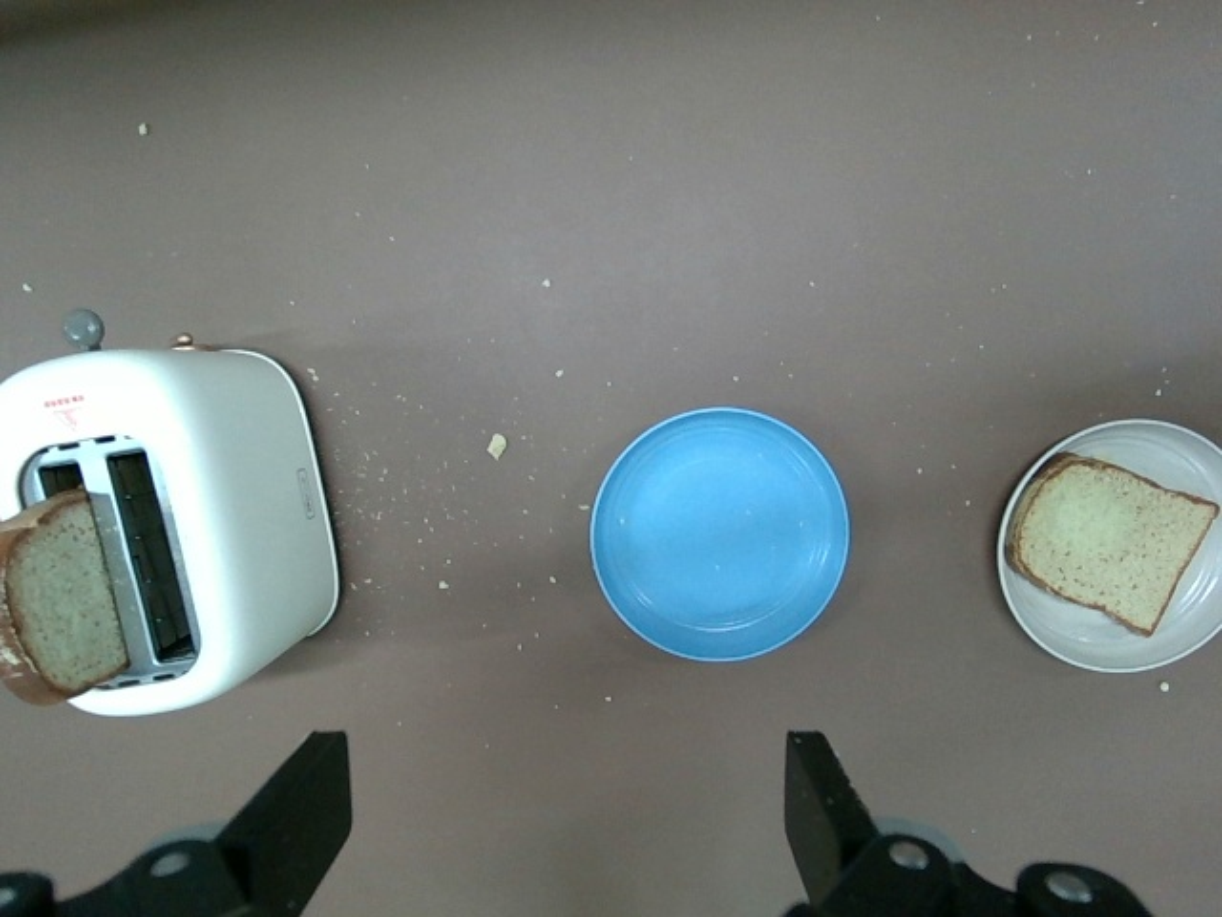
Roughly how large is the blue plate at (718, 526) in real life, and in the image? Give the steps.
Real size ≈ 19.9 cm
Opposite edges: (663, 648), (777, 421)
Size in the image = √((777 − 663)² + (648 − 421)²) = 254 px
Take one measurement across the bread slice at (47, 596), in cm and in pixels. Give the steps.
Real size ≈ 10.5 cm
Opposite edges: (26, 508), (71, 696)
Size in the image = √((71 − 26)² + (696 − 508)²) = 193 px
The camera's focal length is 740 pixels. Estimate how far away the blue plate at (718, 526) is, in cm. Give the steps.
Depth = focal length × real size ÷ size in the image = 740 × 19.9 ÷ 254 = 58.0 cm
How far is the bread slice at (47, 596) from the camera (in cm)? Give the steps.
Depth = focal length × real size ÷ size in the image = 740 × 10.5 ÷ 193 = 40.3 cm
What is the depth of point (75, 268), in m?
0.576
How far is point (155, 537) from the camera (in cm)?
46.5
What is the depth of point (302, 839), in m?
0.127
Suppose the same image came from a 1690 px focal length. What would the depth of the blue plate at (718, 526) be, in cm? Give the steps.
Depth = focal length × real size ÷ size in the image = 1690 × 19.9 ÷ 254 = 132.4 cm
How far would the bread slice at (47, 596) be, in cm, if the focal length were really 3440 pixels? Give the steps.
Depth = focal length × real size ÷ size in the image = 3440 × 10.5 ÷ 193 = 187.2 cm
